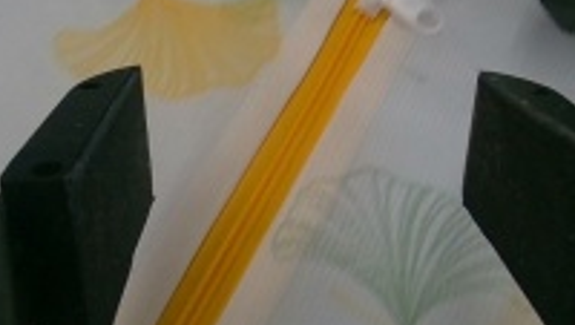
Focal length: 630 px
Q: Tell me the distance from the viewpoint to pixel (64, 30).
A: ~15.0 centimeters
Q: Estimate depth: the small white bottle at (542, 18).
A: There isn't a small white bottle in this view.
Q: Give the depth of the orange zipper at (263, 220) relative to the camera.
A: ~14.1 centimeters
